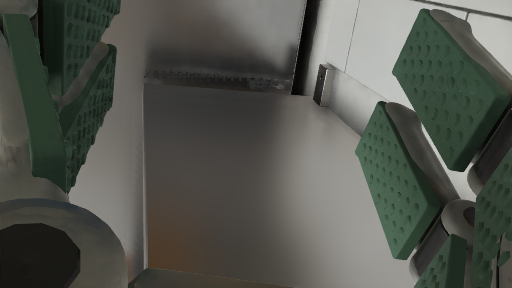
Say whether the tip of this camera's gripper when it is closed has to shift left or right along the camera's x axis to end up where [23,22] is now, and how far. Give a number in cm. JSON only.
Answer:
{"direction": "left", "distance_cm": 3.5}

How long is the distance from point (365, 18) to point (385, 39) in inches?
2.38

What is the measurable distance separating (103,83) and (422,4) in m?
0.402

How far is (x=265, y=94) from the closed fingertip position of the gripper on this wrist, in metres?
0.574

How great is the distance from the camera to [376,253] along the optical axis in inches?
13.19

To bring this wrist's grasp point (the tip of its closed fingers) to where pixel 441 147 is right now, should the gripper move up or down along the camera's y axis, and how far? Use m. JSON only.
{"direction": "down", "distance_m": 0.018}

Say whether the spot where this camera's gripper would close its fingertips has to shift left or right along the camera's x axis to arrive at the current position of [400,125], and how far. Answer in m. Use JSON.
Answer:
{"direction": "right", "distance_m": 0.040}

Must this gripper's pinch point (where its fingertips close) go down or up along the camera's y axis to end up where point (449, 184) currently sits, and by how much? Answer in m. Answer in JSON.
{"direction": "down", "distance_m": 0.027}

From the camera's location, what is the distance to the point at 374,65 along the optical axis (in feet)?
1.773

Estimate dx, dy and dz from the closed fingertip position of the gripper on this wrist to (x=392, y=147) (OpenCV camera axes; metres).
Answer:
(0.037, 0.018, 0.003)

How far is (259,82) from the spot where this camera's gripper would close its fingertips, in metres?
0.627

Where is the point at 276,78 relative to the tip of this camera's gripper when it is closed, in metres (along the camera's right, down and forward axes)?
(0.031, -0.085, 0.626)

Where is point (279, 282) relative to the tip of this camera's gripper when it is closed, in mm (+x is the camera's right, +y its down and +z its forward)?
(13, 100, 161)

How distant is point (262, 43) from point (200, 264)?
0.490 meters

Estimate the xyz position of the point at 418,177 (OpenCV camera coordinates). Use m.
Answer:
(0.040, 0.008, 0.119)

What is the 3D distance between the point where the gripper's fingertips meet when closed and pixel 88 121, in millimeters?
44

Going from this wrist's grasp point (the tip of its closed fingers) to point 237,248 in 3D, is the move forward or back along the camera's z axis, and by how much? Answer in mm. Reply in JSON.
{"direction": "forward", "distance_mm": 189}

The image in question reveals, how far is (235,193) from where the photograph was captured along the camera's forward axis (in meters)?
0.390

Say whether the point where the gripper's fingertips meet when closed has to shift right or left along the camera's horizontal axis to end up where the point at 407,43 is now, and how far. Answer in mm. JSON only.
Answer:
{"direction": "right", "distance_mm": 41}

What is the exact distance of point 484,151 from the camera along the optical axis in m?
0.100
